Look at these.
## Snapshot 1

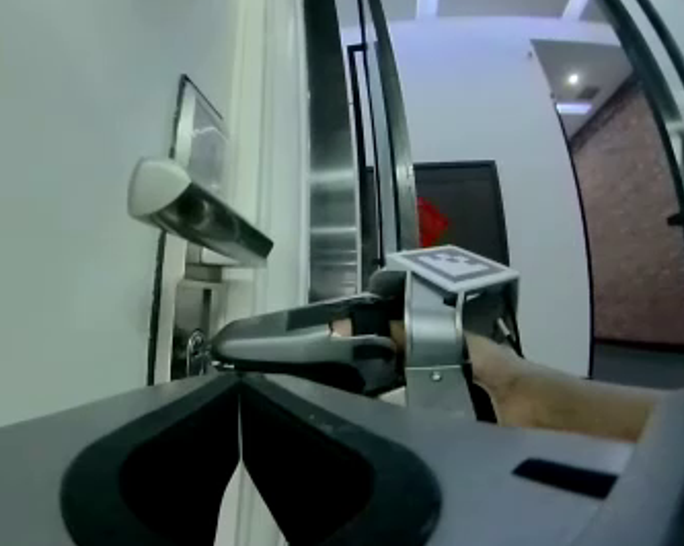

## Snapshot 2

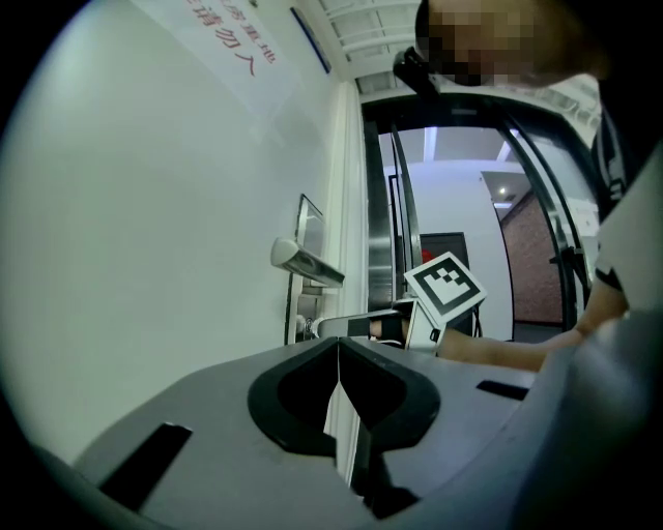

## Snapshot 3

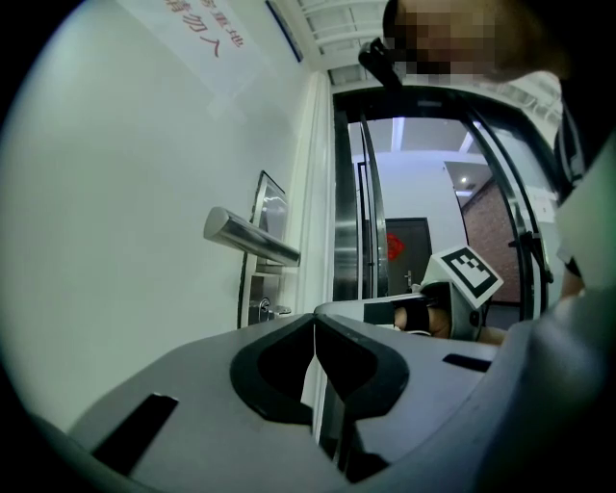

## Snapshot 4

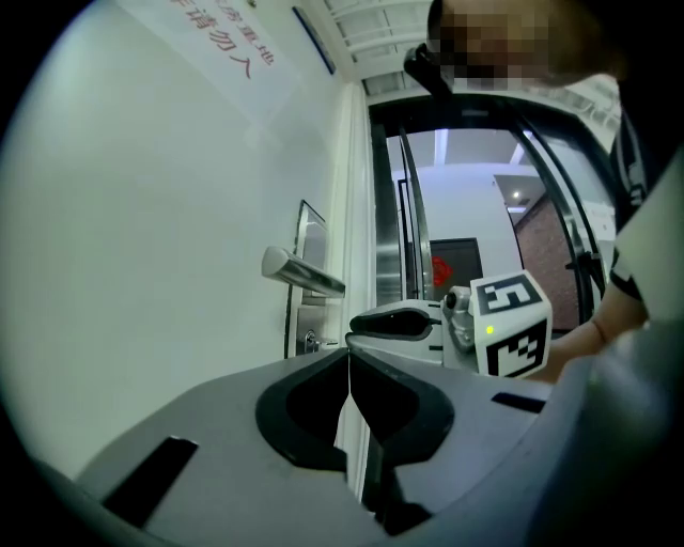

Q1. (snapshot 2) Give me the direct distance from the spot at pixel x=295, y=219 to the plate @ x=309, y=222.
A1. 28 millimetres.

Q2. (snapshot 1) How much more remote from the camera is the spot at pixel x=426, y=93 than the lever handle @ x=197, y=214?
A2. 3514 millimetres.

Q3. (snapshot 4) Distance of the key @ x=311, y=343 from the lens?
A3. 210 millimetres.

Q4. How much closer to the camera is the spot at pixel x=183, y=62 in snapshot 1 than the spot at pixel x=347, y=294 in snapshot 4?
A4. 107 millimetres.

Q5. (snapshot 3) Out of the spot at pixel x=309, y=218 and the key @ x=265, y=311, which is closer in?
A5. The key @ x=265, y=311.

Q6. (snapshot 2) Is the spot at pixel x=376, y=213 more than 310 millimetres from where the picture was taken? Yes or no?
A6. Yes.

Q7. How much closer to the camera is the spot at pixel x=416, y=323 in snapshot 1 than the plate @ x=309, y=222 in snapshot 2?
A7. 79 millimetres.

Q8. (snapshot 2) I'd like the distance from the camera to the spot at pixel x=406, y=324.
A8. 146 millimetres.

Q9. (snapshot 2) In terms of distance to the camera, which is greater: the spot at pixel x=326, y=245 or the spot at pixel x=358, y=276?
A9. The spot at pixel x=358, y=276.

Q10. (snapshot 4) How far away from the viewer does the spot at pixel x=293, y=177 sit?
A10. 207 millimetres.

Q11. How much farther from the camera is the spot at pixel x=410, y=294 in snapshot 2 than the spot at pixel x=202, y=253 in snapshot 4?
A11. 42 millimetres.

